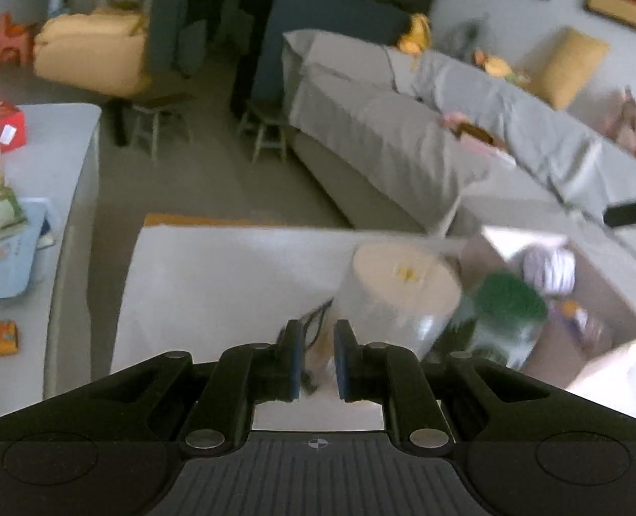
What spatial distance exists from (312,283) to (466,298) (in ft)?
0.449

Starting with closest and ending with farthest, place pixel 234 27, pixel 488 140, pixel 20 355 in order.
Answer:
1. pixel 20 355
2. pixel 488 140
3. pixel 234 27

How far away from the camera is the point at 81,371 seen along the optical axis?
47.2 cm

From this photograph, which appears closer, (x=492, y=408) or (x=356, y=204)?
(x=492, y=408)

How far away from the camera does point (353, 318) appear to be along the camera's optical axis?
0.711 feet

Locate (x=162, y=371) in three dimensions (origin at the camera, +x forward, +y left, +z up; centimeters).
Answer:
(8.1, 3.6, -2.7)

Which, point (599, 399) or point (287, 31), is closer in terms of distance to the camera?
point (599, 399)

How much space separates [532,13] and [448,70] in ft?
1.792

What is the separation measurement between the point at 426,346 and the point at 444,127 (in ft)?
4.095

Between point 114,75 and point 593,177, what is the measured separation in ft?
6.341

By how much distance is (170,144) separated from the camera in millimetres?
1645

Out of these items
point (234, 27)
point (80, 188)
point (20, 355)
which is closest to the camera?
point (20, 355)

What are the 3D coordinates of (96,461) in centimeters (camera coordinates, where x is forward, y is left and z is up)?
(5.0, 3.7, -3.5)

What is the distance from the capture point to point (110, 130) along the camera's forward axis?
63.72 inches

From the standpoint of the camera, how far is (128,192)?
4.206 feet

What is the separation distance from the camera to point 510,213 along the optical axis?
0.892 m

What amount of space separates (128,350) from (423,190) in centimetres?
90.4

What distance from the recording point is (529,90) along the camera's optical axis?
1.326m

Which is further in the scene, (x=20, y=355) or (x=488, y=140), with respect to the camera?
(x=488, y=140)

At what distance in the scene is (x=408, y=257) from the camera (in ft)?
0.771

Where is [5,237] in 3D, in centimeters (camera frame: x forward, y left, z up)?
(38.4, 41.9, 2.0)

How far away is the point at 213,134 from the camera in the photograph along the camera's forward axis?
1831 mm

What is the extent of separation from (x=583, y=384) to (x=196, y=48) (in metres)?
1.578
